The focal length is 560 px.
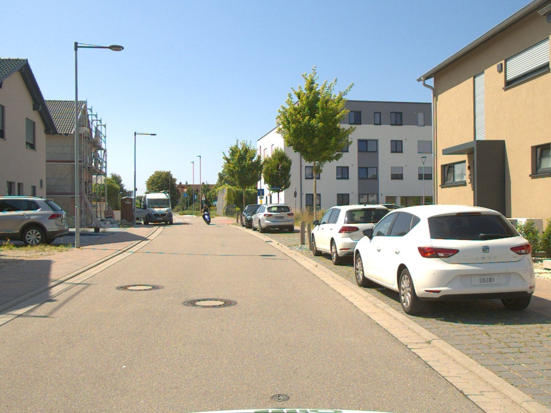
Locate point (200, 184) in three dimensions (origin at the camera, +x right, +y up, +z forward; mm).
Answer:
(-10589, 2931, 78555)

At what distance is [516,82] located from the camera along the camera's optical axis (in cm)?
1666

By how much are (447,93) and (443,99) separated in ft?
1.42

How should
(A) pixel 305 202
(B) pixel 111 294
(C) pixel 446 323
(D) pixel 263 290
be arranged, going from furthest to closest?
1. (A) pixel 305 202
2. (D) pixel 263 290
3. (B) pixel 111 294
4. (C) pixel 446 323

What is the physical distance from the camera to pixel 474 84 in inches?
753

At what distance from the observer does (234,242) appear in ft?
74.3

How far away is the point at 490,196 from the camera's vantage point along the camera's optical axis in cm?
1659

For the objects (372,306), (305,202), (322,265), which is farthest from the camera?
(305,202)

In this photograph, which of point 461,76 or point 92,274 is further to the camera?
point 461,76

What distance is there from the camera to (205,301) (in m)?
8.91

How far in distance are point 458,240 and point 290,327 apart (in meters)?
2.46

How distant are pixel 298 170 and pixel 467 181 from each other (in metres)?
40.4

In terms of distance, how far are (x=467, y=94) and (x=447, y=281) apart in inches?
548

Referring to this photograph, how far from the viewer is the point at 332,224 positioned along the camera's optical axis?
47.9 ft

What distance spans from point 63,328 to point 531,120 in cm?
1371

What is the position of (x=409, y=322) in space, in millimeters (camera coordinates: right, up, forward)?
(1758, -1453, 7324)

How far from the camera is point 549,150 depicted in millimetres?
15410

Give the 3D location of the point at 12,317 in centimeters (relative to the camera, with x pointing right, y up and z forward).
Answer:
(-353, -142, 744)

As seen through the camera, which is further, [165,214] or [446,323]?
[165,214]

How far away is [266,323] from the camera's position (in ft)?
23.9

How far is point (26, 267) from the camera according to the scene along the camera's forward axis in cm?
1267

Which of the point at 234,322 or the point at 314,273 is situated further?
the point at 314,273

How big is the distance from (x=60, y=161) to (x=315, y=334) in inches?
1305
